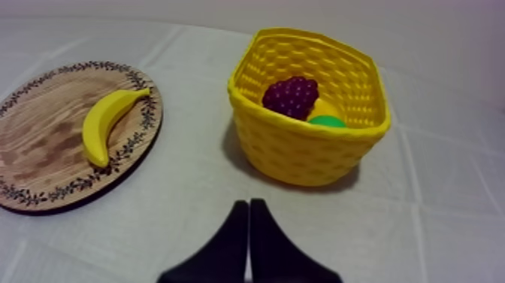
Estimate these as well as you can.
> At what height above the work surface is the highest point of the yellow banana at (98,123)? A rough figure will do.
0.04 m
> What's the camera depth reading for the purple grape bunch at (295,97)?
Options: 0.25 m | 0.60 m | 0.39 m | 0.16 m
0.39 m
